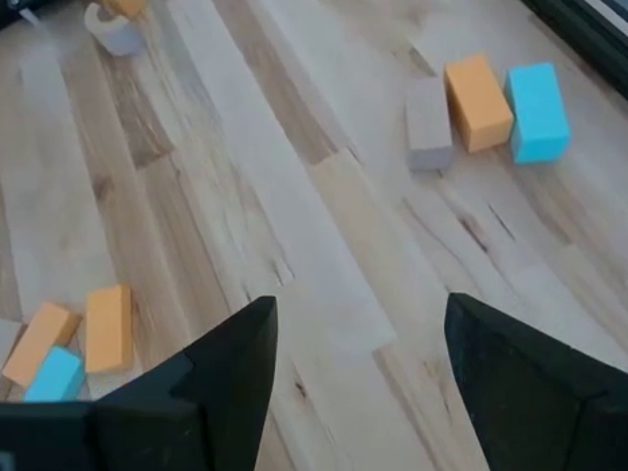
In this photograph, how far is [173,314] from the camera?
32.8 cm

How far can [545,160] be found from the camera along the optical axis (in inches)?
12.00

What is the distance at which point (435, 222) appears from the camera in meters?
0.309

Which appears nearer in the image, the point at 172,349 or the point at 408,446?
the point at 408,446

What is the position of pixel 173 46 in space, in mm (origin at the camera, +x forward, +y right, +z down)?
(437, -140, -189)

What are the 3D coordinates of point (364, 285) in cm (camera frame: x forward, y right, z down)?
(30.4, 3.5, 3.5)

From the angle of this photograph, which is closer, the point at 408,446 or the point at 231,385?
the point at 231,385

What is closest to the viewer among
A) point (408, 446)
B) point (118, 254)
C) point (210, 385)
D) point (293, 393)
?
point (210, 385)

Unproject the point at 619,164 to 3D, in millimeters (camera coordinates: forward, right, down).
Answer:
(294, 210, -49)

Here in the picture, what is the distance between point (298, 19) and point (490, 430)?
41.1cm

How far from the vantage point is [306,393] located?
285 mm

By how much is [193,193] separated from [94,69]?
0.206m

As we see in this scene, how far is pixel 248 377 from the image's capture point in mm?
80

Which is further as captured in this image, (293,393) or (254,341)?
(293,393)

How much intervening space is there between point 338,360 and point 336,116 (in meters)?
0.196

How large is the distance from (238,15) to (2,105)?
271mm

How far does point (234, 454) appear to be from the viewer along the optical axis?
0.073 metres

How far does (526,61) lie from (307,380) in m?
0.295

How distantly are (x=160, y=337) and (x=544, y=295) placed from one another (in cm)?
26.9

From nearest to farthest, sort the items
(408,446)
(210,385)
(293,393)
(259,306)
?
(210,385) → (259,306) → (408,446) → (293,393)

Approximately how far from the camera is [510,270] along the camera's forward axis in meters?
0.285

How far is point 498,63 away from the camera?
34.5 centimetres

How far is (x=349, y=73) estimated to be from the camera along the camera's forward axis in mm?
375
